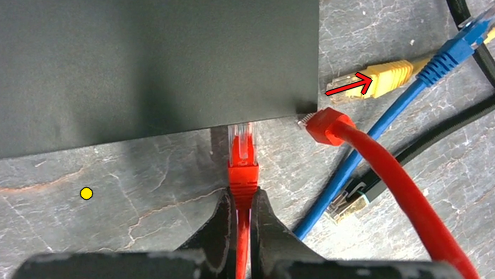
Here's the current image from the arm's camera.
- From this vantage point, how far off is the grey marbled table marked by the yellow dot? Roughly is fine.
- 0.13m.
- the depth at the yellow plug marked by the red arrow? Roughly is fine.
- 0.14m.
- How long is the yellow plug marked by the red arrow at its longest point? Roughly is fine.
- 0.04m.
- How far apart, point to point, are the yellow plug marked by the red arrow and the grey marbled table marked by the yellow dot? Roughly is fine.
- 0.14m.
